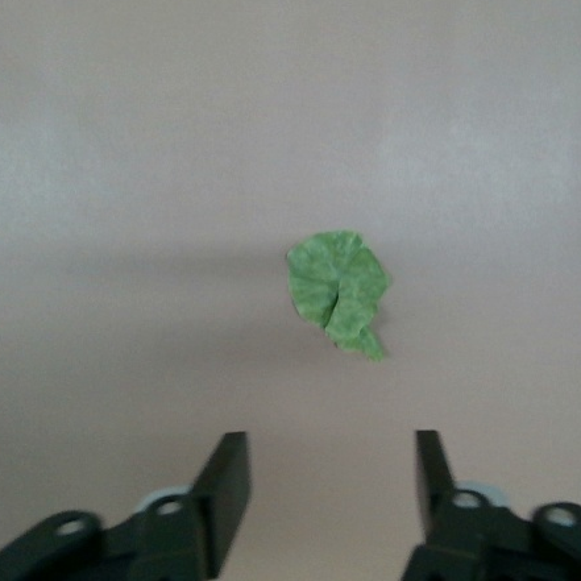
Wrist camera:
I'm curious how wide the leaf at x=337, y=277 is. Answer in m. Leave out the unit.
0.095
